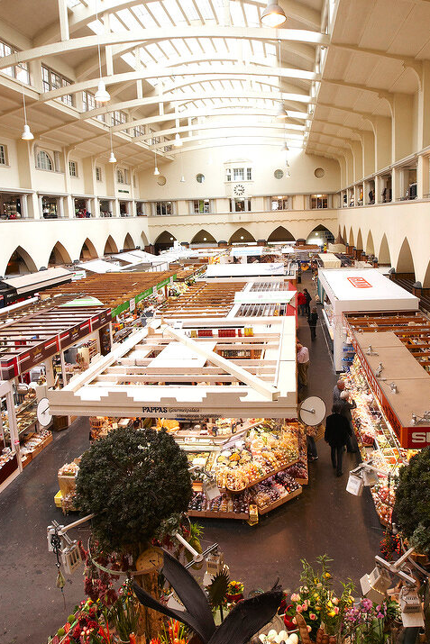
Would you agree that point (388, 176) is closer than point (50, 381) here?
No

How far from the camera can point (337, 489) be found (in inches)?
259

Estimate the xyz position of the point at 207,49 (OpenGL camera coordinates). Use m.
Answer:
(-0.32, 12.49, -19.74)

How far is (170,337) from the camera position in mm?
6815

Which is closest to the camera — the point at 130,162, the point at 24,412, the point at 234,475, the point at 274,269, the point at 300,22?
the point at 234,475

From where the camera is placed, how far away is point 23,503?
703 centimetres

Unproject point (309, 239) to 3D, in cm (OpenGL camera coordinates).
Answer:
(707, 623, -3287)

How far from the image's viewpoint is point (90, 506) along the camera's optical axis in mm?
2752

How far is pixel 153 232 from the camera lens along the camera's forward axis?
109 ft

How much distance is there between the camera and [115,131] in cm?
2064

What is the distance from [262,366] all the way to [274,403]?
3.25ft

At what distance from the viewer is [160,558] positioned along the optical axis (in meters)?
3.01

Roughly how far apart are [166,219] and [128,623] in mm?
31223

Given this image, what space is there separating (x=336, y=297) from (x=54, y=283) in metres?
10.7

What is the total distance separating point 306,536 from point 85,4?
15591 millimetres

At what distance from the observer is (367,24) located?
806cm

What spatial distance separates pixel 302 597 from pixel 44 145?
64.4 feet

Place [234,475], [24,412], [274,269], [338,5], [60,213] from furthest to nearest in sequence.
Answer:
1. [60,213]
2. [274,269]
3. [24,412]
4. [338,5]
5. [234,475]

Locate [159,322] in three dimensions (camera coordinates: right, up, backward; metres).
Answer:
(-0.91, 0.02, -7.73)

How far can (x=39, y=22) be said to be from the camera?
45.9ft

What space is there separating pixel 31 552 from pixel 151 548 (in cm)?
373

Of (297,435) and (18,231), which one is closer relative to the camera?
(297,435)

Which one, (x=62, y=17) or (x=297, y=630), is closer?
(x=297, y=630)
